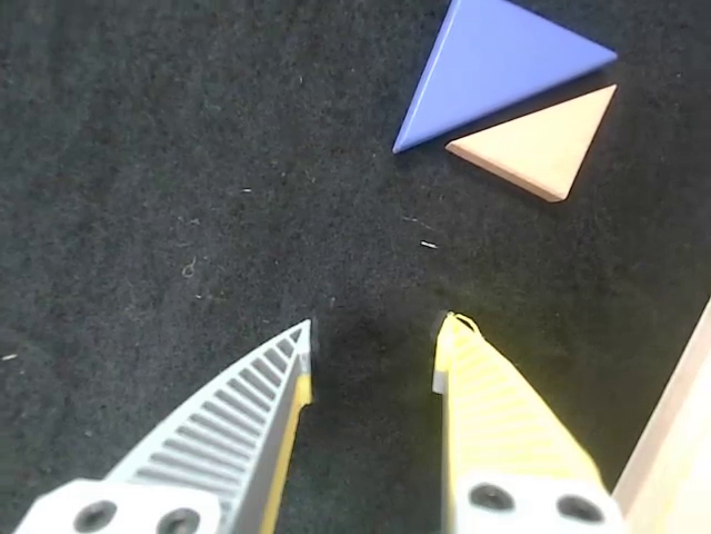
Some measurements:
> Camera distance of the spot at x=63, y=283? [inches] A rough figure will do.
It's about 5 in away.
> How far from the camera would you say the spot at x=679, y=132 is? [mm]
147 mm.
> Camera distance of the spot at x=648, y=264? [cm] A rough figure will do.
Around 15 cm.
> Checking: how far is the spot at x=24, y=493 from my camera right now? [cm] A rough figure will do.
The depth is 14 cm.
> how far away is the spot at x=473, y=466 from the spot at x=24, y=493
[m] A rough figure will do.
I'd say 0.12 m.
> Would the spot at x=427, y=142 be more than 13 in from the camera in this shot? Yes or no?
no
